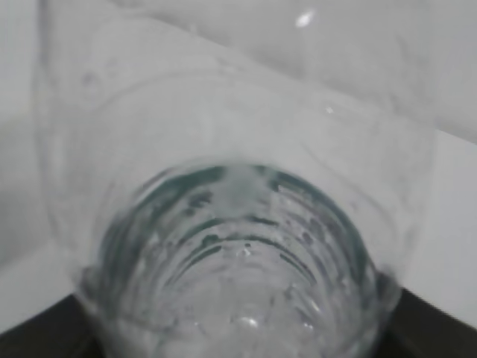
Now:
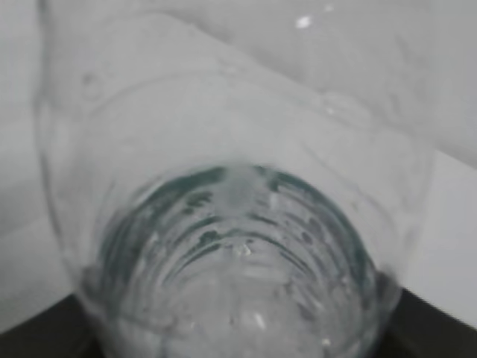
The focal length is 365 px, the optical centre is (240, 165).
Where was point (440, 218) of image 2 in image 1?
[398, 178]
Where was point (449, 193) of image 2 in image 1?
[405, 153]
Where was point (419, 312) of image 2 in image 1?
on the gripper
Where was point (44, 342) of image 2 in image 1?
on the gripper
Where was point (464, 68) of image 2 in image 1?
[410, 29]
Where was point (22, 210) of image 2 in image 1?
out of view
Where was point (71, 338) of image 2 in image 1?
on the gripper
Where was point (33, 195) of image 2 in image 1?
out of view
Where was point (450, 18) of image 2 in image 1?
out of view
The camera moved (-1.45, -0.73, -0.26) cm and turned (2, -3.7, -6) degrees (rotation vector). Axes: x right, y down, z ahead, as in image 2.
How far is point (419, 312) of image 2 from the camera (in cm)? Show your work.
In image 1: it moves with the camera, so can't triangulate
Depth by eye ~ 7.3 cm
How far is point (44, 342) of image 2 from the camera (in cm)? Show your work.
In image 1: it moves with the camera, so can't triangulate
Depth by eye ~ 6.2 cm
